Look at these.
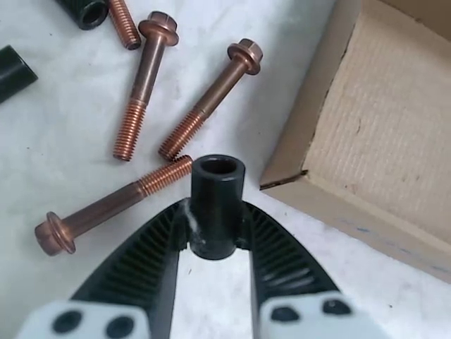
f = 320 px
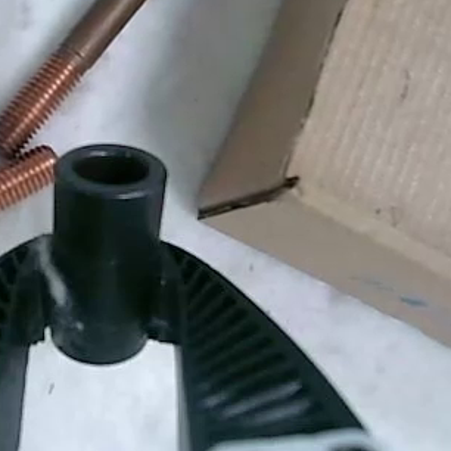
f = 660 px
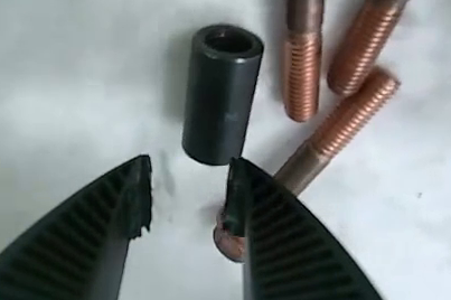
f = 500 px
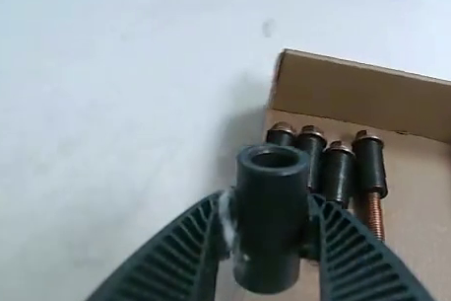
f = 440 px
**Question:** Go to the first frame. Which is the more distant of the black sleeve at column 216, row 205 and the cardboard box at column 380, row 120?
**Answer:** the cardboard box

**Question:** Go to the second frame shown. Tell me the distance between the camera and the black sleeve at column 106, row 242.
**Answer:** 118 mm

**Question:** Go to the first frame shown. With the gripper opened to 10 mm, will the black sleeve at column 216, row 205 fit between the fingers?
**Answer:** no

